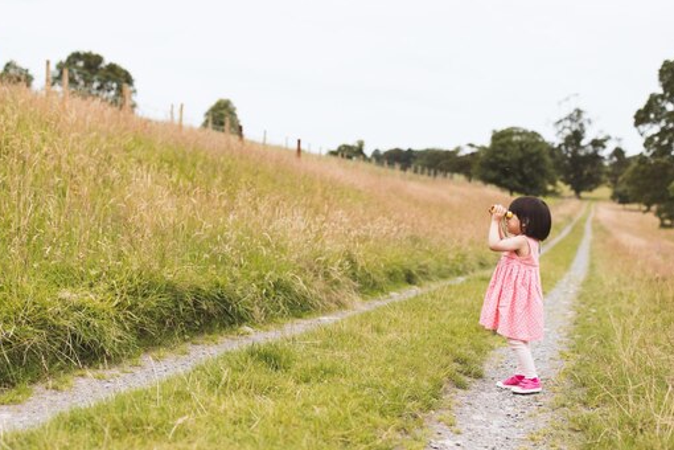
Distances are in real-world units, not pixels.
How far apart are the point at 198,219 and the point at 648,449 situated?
6.45 meters

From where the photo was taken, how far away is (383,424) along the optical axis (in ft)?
12.2

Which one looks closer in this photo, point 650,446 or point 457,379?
point 650,446

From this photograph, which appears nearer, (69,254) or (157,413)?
(157,413)

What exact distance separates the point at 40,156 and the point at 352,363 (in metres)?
6.18

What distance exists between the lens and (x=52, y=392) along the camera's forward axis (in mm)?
4455

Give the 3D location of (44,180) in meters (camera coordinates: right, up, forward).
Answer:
(-4.13, 0.62, 7.81)

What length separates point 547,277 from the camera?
14.4 m

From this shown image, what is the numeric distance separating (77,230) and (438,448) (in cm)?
497

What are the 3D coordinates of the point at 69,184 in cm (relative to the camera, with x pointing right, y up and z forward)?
(-371, 56, 767)

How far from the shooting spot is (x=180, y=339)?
6.02 metres

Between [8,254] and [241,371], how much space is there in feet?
9.36

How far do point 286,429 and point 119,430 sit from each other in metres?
1.01

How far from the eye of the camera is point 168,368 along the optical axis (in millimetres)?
5142

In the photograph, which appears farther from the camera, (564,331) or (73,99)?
(73,99)

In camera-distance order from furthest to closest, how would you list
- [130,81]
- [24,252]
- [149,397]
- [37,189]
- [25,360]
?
[130,81], [37,189], [24,252], [25,360], [149,397]

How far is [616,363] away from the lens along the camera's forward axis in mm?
5149

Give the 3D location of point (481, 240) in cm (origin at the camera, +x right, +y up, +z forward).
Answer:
(491, -52, 1819)

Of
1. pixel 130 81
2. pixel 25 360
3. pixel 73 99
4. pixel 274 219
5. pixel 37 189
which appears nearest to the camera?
pixel 25 360

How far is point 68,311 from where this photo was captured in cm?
518

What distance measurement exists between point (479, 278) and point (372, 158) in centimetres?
2201

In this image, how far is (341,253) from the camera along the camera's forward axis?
31.3ft

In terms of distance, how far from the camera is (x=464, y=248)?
51.1 ft
